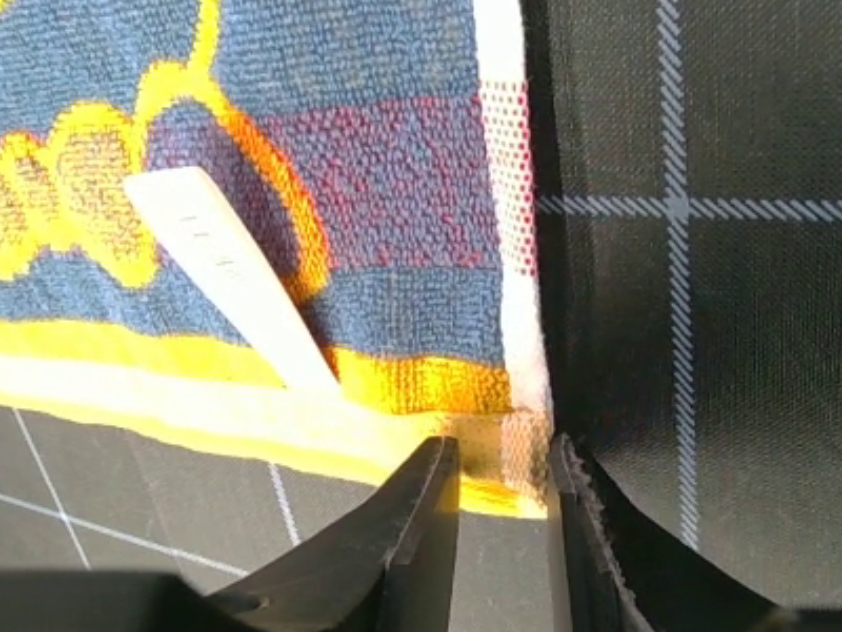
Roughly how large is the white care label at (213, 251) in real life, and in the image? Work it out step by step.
Actual size ≈ 4.9 cm
Edges: (158, 171), (307, 386)
Apparent size = √((307 - 158)² + (386 - 171)²) = 262 px
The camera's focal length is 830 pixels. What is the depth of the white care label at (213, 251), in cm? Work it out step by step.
Depth = focal length × actual size / apparent size = 830 × 4.9 / 262 = 15.5 cm
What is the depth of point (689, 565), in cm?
9.0
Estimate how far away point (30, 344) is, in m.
0.212
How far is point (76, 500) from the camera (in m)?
0.260
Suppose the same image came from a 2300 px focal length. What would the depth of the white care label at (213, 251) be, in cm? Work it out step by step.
Depth = focal length × actual size / apparent size = 2300 × 4.9 / 262 = 43.0 cm
